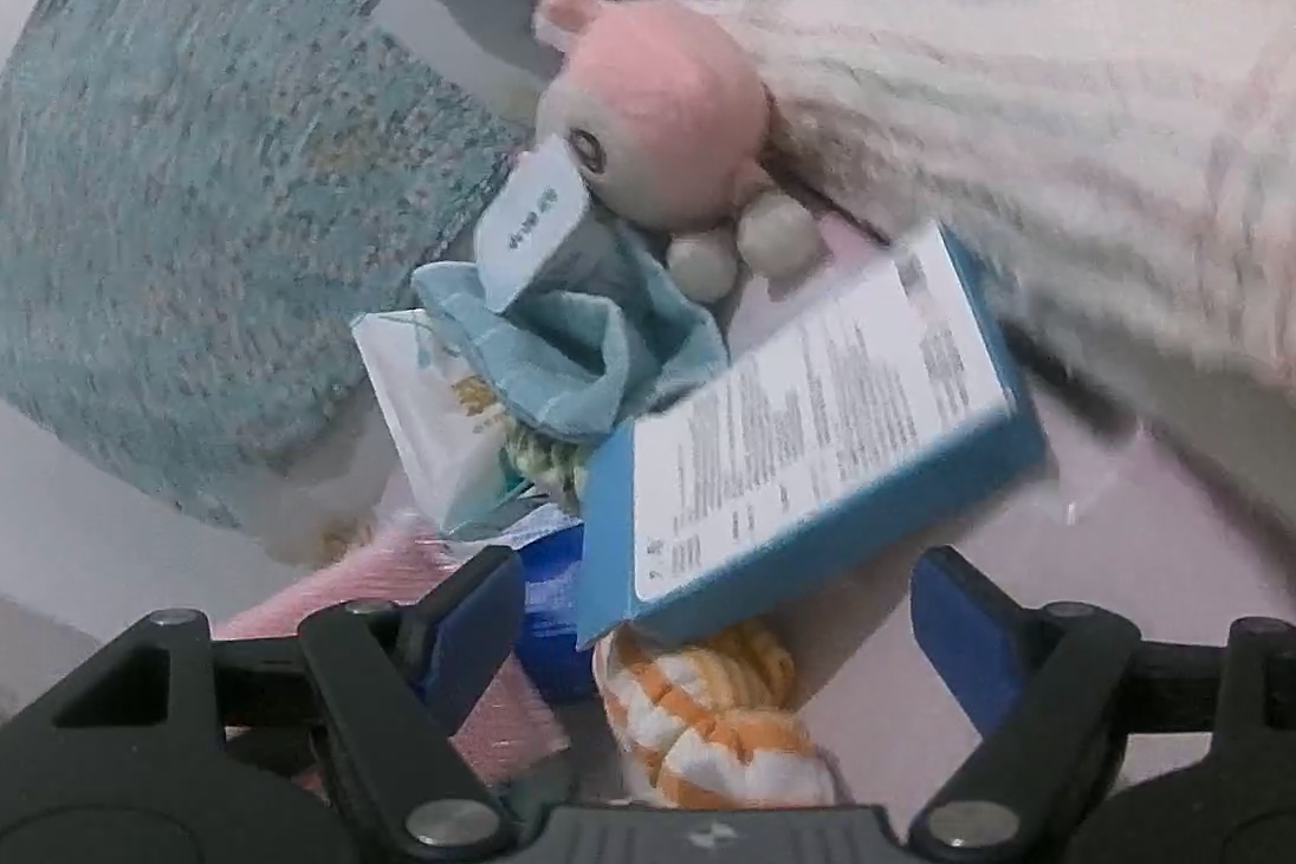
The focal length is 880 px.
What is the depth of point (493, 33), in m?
1.723
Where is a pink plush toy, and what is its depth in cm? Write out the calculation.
Pixel: (663, 108)
Edge pixels: (602, 200), (751, 62)
Size in pixels = √((751 - 602)² + (200 - 62)²) = 203 px
Physical size ≈ 6.7 cm
Distance from the camera = focal length × physical size / size in pixels = 880 × 6.7 / 203 = 29.0 cm
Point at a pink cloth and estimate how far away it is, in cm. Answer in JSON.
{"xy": [512, 727], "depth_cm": 23.8}
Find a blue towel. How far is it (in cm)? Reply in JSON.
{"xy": [211, 167], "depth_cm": 164.3}
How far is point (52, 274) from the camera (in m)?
1.594
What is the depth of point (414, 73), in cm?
171.0
